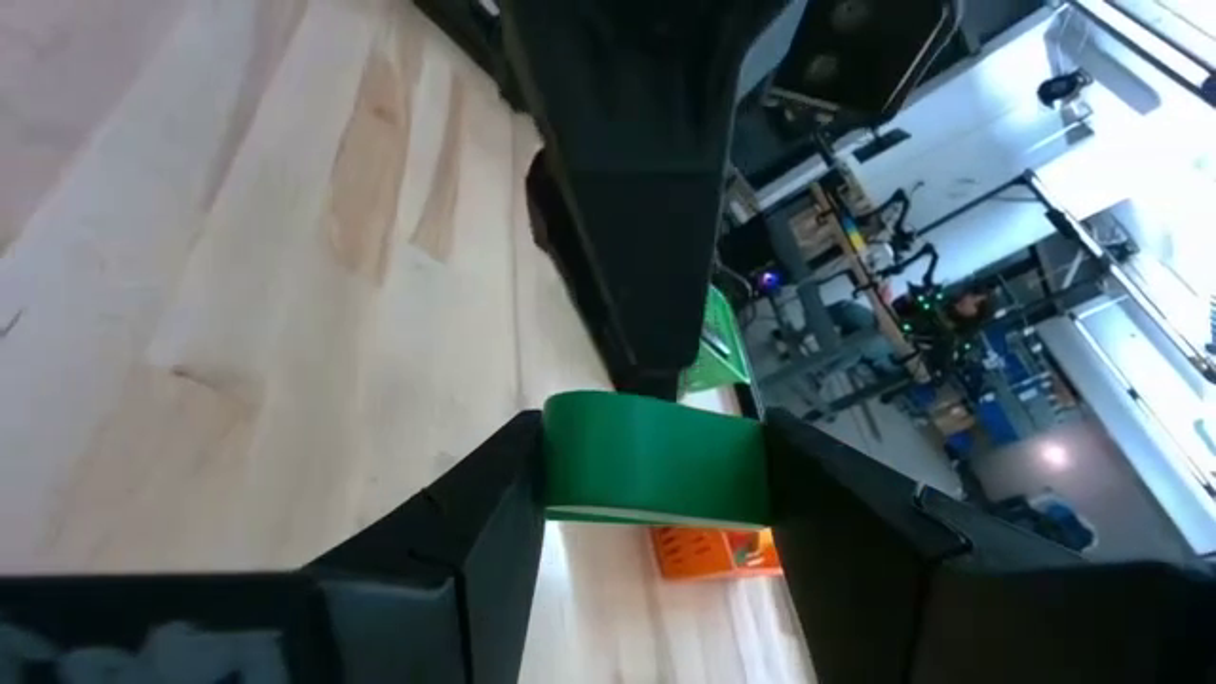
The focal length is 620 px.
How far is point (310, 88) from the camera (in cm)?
36.1
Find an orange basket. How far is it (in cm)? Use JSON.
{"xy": [703, 553], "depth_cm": 38.9}
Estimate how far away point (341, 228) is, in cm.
32.6
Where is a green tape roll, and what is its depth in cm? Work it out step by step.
Location: (652, 462)
Endpoints: (546, 454), (764, 463)
Span in the image = √((764 - 546)² + (463 - 454)²) = 218 px
Physical span ≈ 3.4 cm
Distance = focal length × physical span / span in the image = 620 × 3.4 / 218 = 9.7 cm
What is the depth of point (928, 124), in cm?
459.4
